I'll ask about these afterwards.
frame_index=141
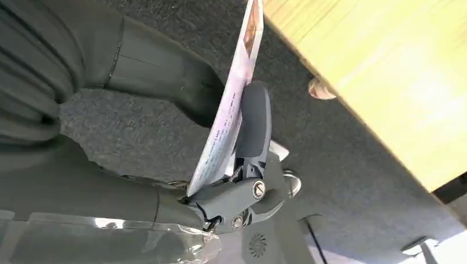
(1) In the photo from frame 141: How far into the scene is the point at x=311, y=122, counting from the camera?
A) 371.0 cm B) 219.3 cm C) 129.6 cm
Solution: C) 129.6 cm
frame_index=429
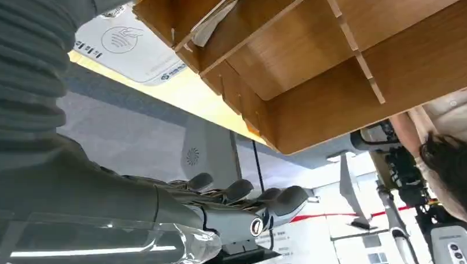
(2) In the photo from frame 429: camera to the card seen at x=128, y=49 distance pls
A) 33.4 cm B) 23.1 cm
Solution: B) 23.1 cm
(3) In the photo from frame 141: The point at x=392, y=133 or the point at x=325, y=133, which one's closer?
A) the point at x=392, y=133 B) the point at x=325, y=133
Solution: A) the point at x=392, y=133
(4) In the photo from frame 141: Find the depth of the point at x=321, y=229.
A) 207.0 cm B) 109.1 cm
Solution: A) 207.0 cm
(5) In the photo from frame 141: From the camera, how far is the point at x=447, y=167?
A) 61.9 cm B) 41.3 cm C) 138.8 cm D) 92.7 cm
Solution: B) 41.3 cm
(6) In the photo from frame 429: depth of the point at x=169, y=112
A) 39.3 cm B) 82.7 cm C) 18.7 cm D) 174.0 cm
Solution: D) 174.0 cm
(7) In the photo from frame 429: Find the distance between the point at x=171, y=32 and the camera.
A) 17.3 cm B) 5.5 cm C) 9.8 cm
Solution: A) 17.3 cm
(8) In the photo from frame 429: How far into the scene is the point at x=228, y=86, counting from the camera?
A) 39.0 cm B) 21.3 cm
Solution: B) 21.3 cm
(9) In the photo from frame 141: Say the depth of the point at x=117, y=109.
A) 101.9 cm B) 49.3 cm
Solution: A) 101.9 cm
